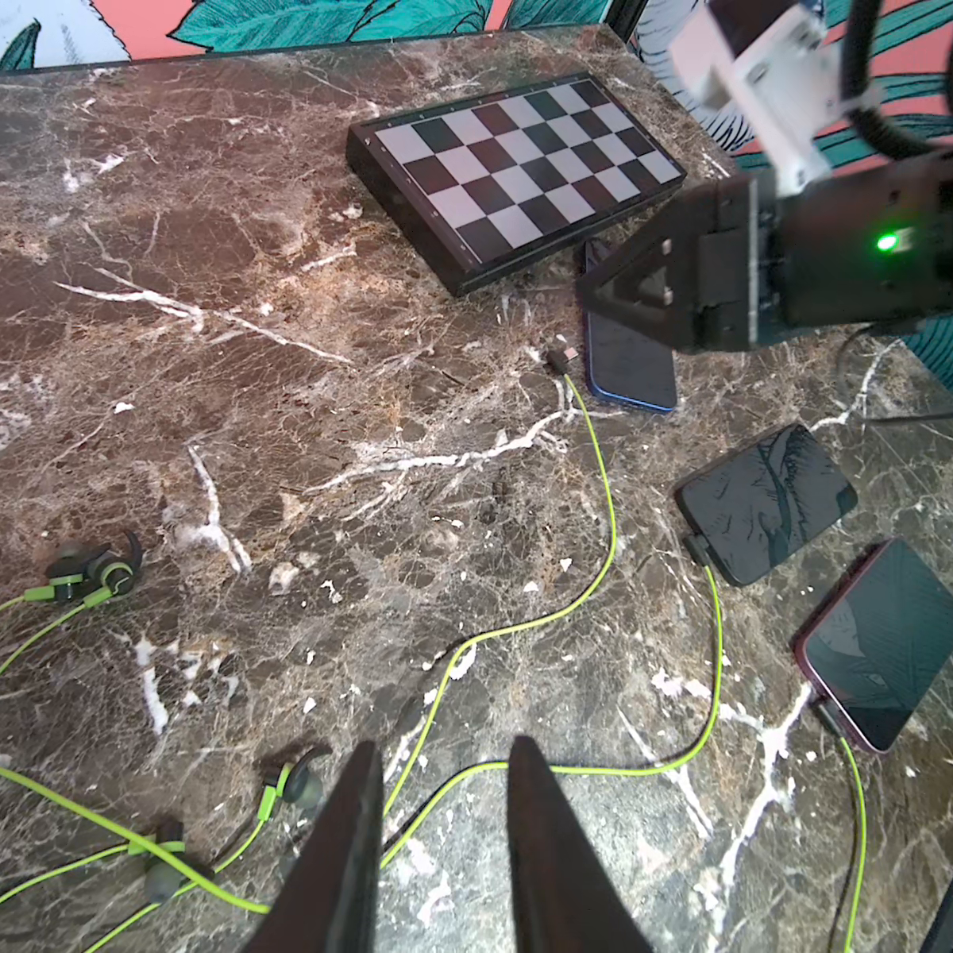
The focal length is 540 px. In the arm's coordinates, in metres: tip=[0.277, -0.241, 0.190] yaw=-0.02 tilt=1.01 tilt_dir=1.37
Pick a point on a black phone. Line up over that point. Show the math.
Black phone: at (765, 498)
Going straight down, the gripper lands at: (337, 778)
Offset right in the image: about 0.285 m
Offset up in the image: about 0.162 m
Image right, in the arm's axes = (cos(yaw), sin(yaw)) = (cos(-0.02), sin(-0.02)) = (1.000, -0.020)
Image up, in the arm's axes = (-sin(yaw), cos(yaw)) = (0.020, 1.000)
Move = offset right * image right + offset up * image up = 0.285 * (1.000, -0.020) + 0.162 * (0.020, 1.000) = (0.288, 0.156) m
Goal = tip + move = (0.277, -0.241) + (0.288, 0.156) = (0.565, -0.085) m
Length of the move = sqrt(0.288^2 + 0.156^2) = 0.328 m
Lined up before moving (within 0.02 m)? 0.328 >= 0.02, so no
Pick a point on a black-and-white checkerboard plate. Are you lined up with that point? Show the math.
Black-and-white checkerboard plate: at (500, 176)
Going straight down, the gripper lands at: (337, 778)
Offset right in the image: about 0.085 m
Offset up in the image: about 0.380 m
Image right, in the arm's axes = (cos(yaw), sin(yaw)) = (cos(-0.02), sin(-0.02)) = (1.000, -0.020)
Image up, in the arm's axes = (-sin(yaw), cos(yaw)) = (0.020, 1.000)
Move = offset right * image right + offset up * image up = 0.085 * (1.000, -0.020) + 0.380 * (0.020, 1.000) = (0.093, 0.378) m
Goal = tip + move = (0.277, -0.241) + (0.093, 0.378) = (0.370, 0.137) m
Length of the move = sqrt(0.093^2 + 0.378^2) = 0.389 m
Lined up (within 0.02 m)? 0.389 >= 0.02, so no
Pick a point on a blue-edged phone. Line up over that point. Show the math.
Blue-edged phone: at (633, 375)
Going straight down, the gripper lands at: (337, 778)
Offset right in the image: about 0.193 m
Offset up in the image: about 0.243 m
Image right, in the arm's axes = (cos(yaw), sin(yaw)) = (cos(-0.02), sin(-0.02)) = (1.000, -0.020)
Image up, in the arm's axes = (-sin(yaw), cos(yaw)) = (0.020, 1.000)
Move = offset right * image right + offset up * image up = 0.193 * (1.000, -0.020) + 0.243 * (0.020, 1.000) = (0.198, 0.239) m
Goal = tip + move = (0.277, -0.241) + (0.198, 0.239) = (0.475, -0.002) m
Length of the move = sqrt(0.198^2 + 0.239^2) = 0.310 m
Lined up before moving (within 0.02 m)? 0.310 >= 0.02, so no
